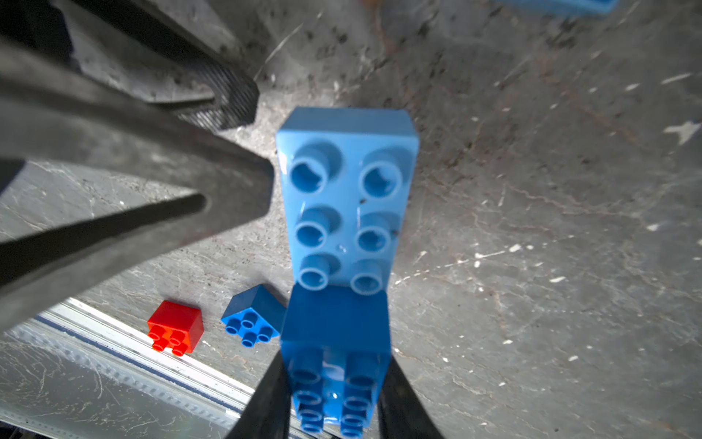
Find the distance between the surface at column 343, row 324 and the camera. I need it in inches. Around 3.0in.
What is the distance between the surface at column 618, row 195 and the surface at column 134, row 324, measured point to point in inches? Around 14.0in.
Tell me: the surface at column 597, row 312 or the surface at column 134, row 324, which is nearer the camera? The surface at column 597, row 312.
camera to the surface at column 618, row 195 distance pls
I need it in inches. Around 4.5in.
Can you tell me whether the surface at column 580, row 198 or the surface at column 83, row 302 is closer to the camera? The surface at column 580, row 198.
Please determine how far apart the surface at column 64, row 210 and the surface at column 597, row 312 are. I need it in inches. Around 13.7in.
